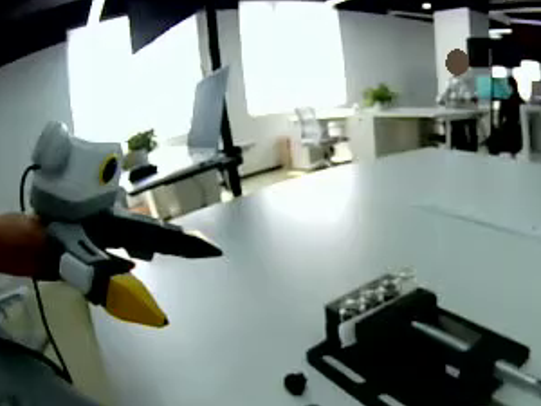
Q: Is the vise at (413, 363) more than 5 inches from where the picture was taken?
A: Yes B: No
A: A: Yes
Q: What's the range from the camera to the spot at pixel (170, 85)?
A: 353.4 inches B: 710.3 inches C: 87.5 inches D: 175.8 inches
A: D: 175.8 inches
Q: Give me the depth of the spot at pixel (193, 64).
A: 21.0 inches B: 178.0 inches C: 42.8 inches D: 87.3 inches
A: B: 178.0 inches
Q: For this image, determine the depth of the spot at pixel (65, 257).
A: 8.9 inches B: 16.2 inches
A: A: 8.9 inches
